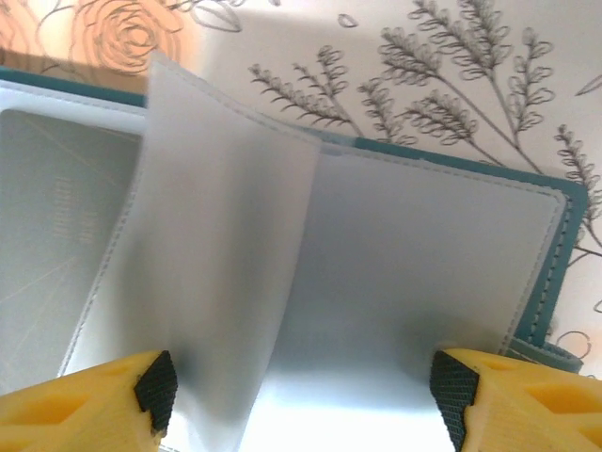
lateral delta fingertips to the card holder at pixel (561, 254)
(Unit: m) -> Right 0.064 m.
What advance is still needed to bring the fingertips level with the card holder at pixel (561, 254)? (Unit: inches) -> 0.4 in.
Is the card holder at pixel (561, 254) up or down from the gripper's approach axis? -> Up.
